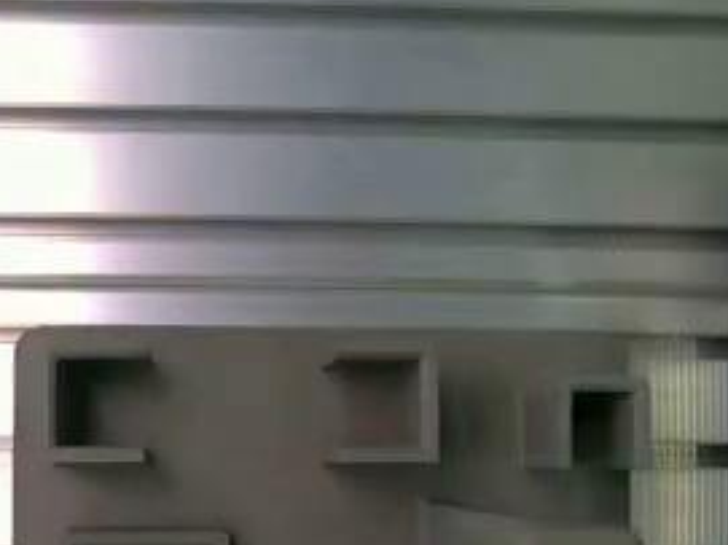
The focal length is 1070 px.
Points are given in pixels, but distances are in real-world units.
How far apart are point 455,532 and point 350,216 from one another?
124 millimetres

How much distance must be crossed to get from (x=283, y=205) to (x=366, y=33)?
0.070 metres

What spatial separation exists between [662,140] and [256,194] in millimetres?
152

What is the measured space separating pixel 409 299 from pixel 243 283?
0.060m

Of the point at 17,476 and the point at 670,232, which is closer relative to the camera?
the point at 17,476

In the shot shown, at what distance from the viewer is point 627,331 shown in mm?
403

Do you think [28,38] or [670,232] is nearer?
[28,38]

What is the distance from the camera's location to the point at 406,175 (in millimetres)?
399

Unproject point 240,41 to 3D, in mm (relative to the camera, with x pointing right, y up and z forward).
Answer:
(-46, 83, 397)

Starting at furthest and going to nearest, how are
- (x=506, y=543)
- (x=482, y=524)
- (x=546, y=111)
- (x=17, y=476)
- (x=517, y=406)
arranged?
(x=546, y=111) → (x=517, y=406) → (x=17, y=476) → (x=482, y=524) → (x=506, y=543)

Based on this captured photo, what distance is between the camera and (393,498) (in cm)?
37.2

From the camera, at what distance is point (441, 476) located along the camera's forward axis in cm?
37.7

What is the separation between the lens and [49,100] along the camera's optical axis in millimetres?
382

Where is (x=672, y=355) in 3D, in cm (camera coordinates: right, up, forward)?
(11.1, -3.2, 40.5)

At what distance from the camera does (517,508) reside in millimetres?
380

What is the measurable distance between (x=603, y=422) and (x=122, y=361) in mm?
166

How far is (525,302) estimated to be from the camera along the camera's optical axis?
39.9 cm

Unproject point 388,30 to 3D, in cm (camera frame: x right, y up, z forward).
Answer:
(0.7, 8.7, 40.6)

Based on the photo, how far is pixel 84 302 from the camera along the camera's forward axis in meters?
0.374

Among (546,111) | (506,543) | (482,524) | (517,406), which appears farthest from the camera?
(546,111)

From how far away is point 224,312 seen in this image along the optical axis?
1.249 ft

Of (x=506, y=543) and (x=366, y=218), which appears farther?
(x=366, y=218)

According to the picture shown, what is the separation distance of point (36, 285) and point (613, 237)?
0.690 ft
